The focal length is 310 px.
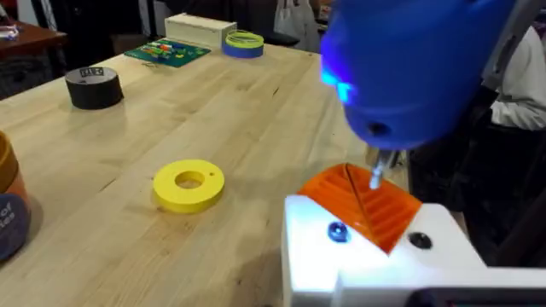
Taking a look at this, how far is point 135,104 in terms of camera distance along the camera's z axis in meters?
0.588

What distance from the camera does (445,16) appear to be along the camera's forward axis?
6.8cm

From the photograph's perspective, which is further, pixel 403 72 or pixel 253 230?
pixel 253 230

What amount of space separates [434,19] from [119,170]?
0.440m

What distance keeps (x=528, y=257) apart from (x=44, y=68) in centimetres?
338.9

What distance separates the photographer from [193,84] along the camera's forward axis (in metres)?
0.686

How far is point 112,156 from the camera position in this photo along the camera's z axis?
45.3 centimetres

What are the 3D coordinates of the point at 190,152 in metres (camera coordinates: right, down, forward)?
(-0.123, -0.007, 0.478)

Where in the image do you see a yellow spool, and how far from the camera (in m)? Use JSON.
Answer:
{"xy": [188, 184], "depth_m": 0.414}

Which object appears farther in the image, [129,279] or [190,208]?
[190,208]

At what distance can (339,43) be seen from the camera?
80mm

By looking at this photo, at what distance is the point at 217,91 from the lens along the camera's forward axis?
0.668 meters

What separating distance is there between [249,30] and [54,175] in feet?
4.132

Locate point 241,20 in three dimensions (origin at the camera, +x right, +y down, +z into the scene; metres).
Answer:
(-0.134, -0.639, 1.454)

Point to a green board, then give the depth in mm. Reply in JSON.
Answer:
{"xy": [166, 51], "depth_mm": 827}

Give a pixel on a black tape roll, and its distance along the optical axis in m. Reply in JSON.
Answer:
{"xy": [94, 87], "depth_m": 0.540}

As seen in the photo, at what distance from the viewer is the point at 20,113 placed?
1.718 feet

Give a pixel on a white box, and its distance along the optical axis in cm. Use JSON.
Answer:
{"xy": [200, 31], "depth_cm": 90.6}

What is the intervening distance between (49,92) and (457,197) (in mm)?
725

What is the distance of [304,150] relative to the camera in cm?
51.2

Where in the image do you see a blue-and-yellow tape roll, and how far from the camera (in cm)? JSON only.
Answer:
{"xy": [243, 43], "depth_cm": 87.0}

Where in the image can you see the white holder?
(342, 264)

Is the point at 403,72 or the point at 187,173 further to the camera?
the point at 187,173
